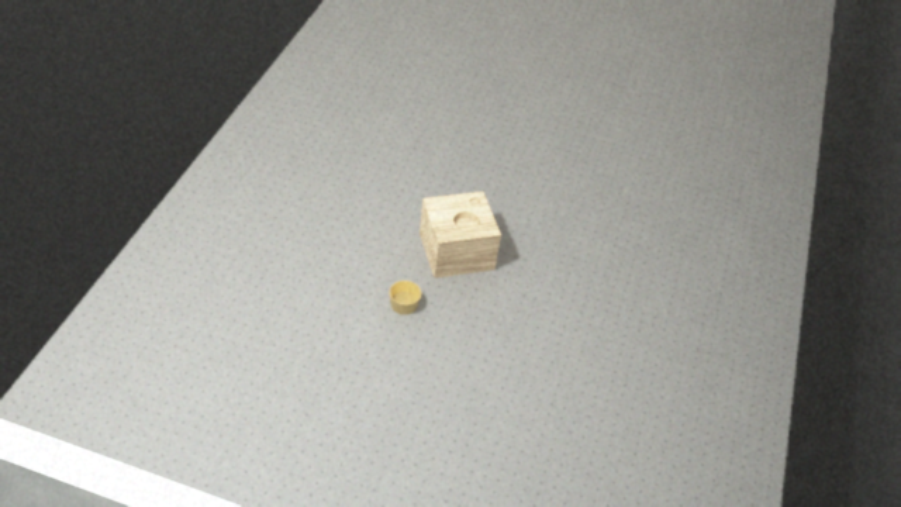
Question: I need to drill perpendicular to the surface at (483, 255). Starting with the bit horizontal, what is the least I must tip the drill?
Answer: 0°

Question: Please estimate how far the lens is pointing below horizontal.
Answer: 46°

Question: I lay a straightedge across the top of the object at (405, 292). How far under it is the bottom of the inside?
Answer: 15 mm

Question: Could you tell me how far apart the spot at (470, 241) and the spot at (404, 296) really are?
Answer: 94 mm

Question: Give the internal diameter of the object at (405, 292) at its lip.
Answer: 32 mm

